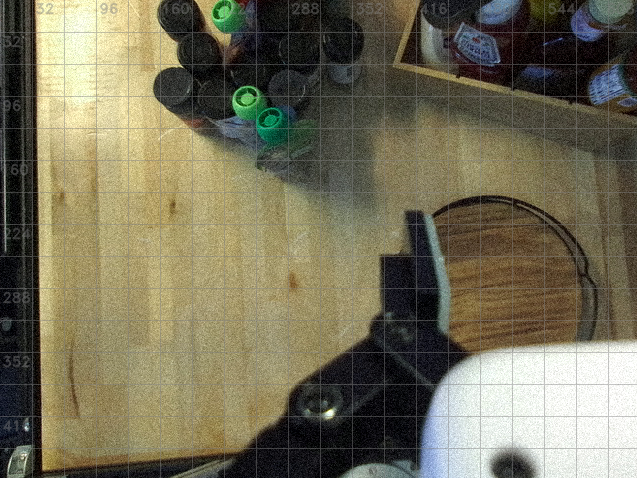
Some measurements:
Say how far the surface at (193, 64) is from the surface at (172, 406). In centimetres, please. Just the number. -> 39.3
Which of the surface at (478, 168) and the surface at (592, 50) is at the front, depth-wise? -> surface at (592, 50)
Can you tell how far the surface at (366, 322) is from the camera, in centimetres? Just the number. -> 63.7
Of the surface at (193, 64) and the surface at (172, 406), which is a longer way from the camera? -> surface at (172, 406)
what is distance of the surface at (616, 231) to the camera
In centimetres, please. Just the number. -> 62.2
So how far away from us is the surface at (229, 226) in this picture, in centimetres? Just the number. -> 65.3
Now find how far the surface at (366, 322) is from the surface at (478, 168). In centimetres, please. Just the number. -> 23.6
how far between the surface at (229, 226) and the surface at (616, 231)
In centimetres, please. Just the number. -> 48.1
